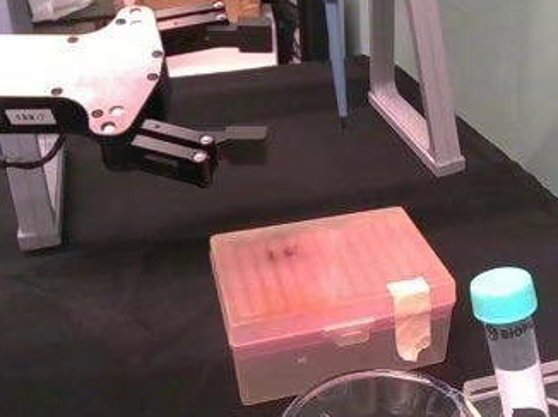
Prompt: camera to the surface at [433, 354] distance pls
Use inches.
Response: 14.1 in

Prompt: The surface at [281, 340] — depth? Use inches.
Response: 13.0 in

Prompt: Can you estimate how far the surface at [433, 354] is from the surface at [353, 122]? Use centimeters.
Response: 32.1 cm

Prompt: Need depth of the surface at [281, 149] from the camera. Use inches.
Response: 23.3 in

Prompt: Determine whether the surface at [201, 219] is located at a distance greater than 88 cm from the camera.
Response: no

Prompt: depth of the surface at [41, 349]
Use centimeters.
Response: 39.5 cm

